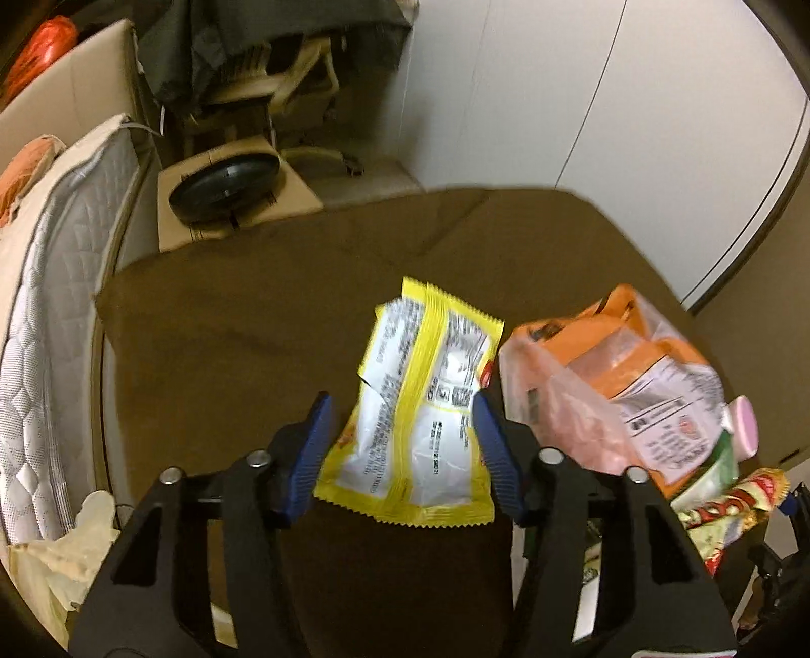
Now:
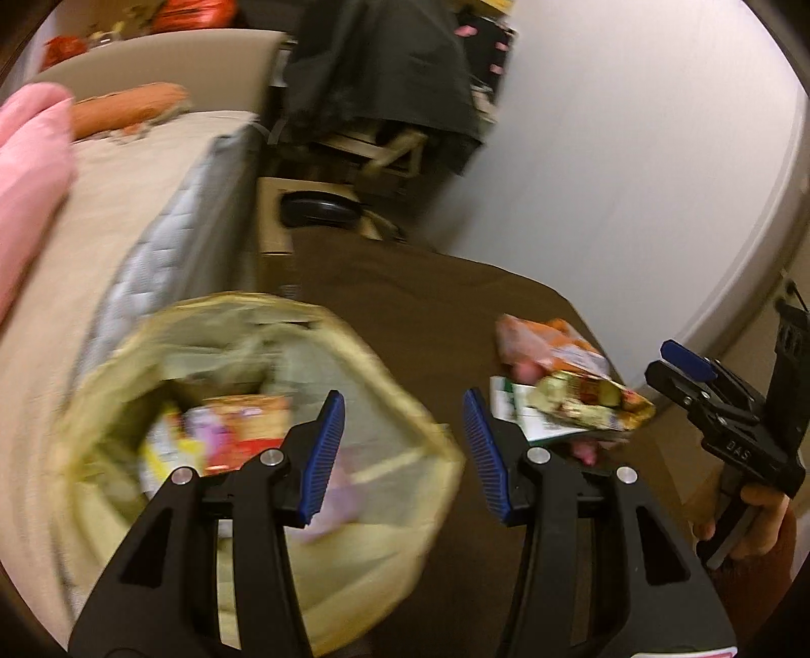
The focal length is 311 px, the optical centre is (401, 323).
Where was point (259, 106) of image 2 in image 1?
[136, 99]
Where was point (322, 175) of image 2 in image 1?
[241, 132]
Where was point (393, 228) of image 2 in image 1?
[340, 157]
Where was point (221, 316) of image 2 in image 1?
out of view
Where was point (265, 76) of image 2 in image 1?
[129, 66]
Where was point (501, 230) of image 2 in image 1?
[468, 121]
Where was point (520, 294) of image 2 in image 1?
[523, 225]
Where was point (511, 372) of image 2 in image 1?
hidden
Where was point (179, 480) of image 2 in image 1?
on the gripper
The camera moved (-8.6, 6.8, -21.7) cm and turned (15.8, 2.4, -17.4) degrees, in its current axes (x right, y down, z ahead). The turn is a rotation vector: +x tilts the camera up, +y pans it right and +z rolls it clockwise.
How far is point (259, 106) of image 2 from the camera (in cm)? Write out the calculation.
Same point in image 1: (136, 99)
Lens distortion: too large to triangulate
Estimated depth ≈ 81.6 cm
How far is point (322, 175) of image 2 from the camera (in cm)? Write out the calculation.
Same point in image 1: (241, 132)
Lens distortion: too large to triangulate
Estimated depth ≈ 130.1 cm
